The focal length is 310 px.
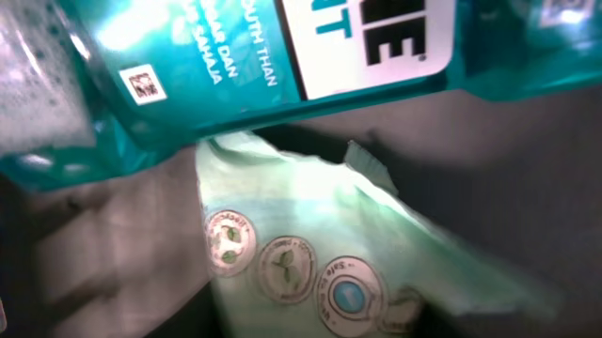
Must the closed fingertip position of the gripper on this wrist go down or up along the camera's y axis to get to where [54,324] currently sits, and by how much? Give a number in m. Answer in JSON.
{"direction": "down", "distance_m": 0.022}

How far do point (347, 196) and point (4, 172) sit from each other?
0.071m

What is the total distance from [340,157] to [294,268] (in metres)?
0.034

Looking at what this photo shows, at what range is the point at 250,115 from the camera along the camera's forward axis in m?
0.058

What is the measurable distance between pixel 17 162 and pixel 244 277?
5.0 cm

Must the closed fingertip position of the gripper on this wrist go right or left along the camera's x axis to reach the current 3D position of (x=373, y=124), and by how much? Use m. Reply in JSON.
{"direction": "right", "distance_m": 0.020}

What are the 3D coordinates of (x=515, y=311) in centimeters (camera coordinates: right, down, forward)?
(6.4, 4.3, 9.1)

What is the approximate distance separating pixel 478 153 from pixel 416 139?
0.017m

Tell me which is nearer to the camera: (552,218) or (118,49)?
(118,49)

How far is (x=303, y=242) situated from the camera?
0.069m

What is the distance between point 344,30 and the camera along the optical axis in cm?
4.7

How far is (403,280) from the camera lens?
0.069m

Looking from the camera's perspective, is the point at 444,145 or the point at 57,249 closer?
the point at 444,145

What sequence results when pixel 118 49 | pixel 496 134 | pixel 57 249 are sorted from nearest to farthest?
pixel 118 49
pixel 496 134
pixel 57 249

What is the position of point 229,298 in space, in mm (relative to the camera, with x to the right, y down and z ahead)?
(-17, 29, 69)

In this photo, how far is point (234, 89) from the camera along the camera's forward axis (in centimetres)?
5.3

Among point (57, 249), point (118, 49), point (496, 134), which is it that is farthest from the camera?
point (57, 249)

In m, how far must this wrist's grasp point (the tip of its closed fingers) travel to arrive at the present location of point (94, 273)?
0.075

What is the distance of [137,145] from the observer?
62 mm

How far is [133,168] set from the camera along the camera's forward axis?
6.5cm

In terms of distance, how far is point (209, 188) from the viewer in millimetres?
75

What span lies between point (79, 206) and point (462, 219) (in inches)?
4.76

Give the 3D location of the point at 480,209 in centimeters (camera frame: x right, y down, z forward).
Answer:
(5.0, 1.1, 8.5)

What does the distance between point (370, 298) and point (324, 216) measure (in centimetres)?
2.0

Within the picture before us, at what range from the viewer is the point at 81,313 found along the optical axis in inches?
4.45

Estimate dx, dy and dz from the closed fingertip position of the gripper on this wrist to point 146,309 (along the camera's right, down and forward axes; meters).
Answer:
(-0.056, 0.017, 0.015)

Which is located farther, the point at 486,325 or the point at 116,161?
the point at 486,325
